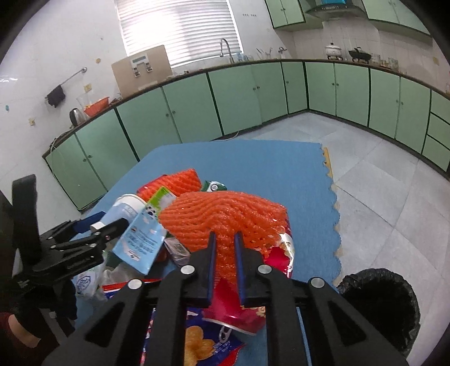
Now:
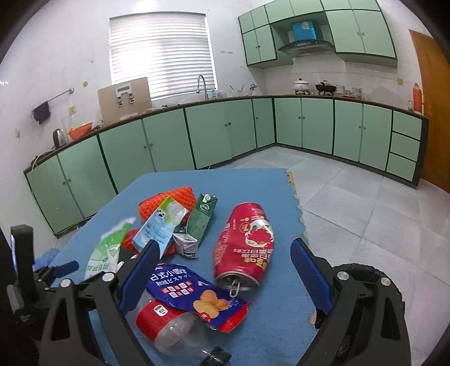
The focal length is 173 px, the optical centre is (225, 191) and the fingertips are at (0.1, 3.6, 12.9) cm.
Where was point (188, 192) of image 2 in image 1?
[191, 178]
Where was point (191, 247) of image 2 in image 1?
[183, 260]
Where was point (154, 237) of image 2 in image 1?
[140, 244]
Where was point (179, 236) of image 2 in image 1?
[170, 243]
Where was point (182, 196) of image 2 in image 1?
[182, 184]
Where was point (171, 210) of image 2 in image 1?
[165, 206]
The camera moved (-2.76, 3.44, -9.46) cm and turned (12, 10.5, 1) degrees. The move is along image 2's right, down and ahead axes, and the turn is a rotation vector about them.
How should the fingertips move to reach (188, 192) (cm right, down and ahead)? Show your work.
Match in image 1: (191, 178)
Lens distortion: small
Corrected for the turn = (191, 178) rotated by (-12, -10.5, -1) degrees = (156, 216)
Shift in x = 156 − 188 = -32 px
Pixels from centre = 156 − 225 = -69 px
Depth = (focal length × move right − pixels from centre × move ahead) ÷ shift = (173 × (-2.76) − (-69) × (-9.46)) ÷ (-32) = (-477.48 − 652.74) ÷ (-32) = -1130.22 ÷ (-32) = 35.3 cm
Right of the camera = (x − centre x) × depth ÷ focal length = (188 − 225) × 35.3 ÷ 173 = -7.5 cm
Down from the camera = (y − centre y) × depth ÷ focal length = (192 − 191) × 35.3 ÷ 173 = 0.2 cm
Offset = (right, down, depth) − fingertips = (-7.5, 0.2, 35.3) − (0.1, 3.6, 12.9) = (-7.6, -3.4, 22.4) cm
Between the fingers? no
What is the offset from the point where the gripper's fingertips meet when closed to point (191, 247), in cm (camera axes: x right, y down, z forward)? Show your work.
Match in image 1: (183, 260)
Lens distortion: small
Corrected for the turn = (183, 260) rotated by (-12, -10.5, -1) degrees = (141, 315)
Shift in y = 315 − 247 = 68 px
Pixels from centre = 315 − 191 = 124 px
Depth = (focal length × move down − pixels from centre × move ahead) ÷ shift = (173 × 3.44 − 124 × (-9.46)) ÷ 68 = (595.12 − (-1173.04)) ÷ 68 = 1768.16 ÷ 68 = 26.0 cm
Right of the camera ≈ -5.3 cm
Down from the camera ≈ 8.7 cm
Offset = (right, down, depth) − fingertips = (-5.3, 8.7, 26.0) − (0.1, 3.6, 12.9) = (-5.4, 5.1, 13.1) cm
Between the fingers? no
